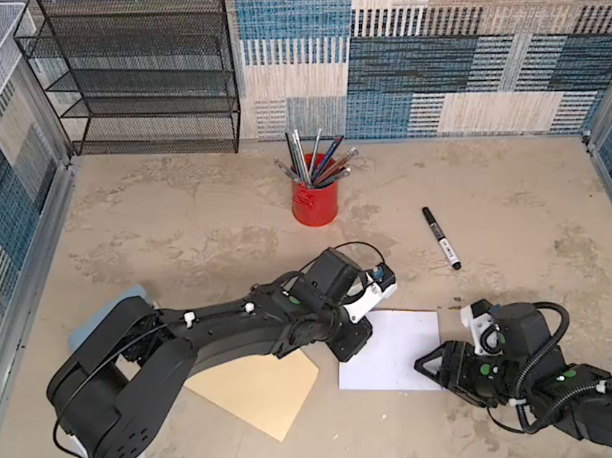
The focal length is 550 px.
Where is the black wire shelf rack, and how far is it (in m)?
(122, 70), 1.105 m
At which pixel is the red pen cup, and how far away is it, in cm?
(314, 204), 103.6 cm
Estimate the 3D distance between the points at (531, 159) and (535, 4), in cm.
33.5
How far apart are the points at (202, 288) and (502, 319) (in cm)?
52.1
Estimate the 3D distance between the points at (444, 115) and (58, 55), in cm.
80.3
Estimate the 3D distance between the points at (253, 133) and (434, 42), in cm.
43.3
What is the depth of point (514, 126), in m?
1.25
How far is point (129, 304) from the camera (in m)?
0.52
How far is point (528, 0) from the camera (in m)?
1.01
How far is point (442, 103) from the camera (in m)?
1.20
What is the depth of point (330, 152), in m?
1.04
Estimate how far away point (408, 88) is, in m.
1.16
